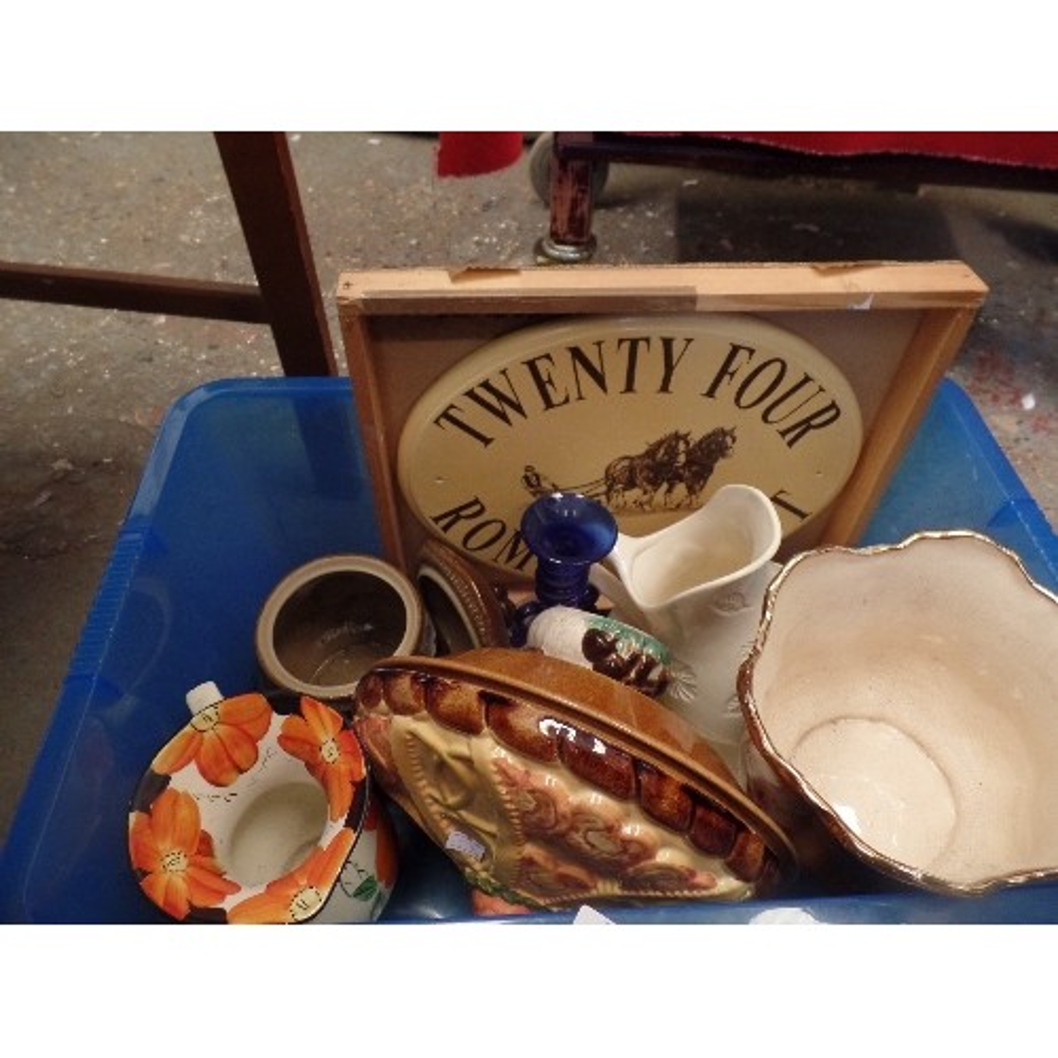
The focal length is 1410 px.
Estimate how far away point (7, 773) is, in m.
1.099
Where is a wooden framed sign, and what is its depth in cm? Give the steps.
Position in the image: (644, 390)
Endpoints: (358, 415), (949, 365)
Span in the image = √((949 - 358)² + (415 - 365)²) = 593 px
Real span ≈ 34.6 cm
Depth = focal length · real span / span in the image = 1410 · 34.6 / 593 = 82.3 cm
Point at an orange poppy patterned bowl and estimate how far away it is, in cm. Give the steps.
Position in the image: (261, 817)
Endpoints: (138, 786), (394, 851)
Span in the image = √((394 - 138)² + (851 - 786)²) = 264 px
Real span ≈ 15.6 cm
Depth = focal length · real span / span in the image = 1410 · 15.6 / 264 = 83.3 cm
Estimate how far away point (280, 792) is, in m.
0.895
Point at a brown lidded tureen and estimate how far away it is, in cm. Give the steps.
Position in the image: (561, 783)
Endpoints: (358, 699), (794, 872)
Span in the image = √((794 - 358)² + (872 - 699)²) = 469 px
Real span ≈ 23.8 cm
Depth = focal length · real span / span in the image = 1410 · 23.8 / 469 = 71.6 cm
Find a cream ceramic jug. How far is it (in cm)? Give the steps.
Position in the image: (701, 599)
Endpoints: (699, 731), (718, 489)
Span in the image = √((718 - 699)² + (731 - 489)²) = 243 px
Real span ≈ 14.1 cm
Depth = focal length · real span / span in the image = 1410 · 14.1 / 243 = 81.8 cm
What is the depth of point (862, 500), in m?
0.915
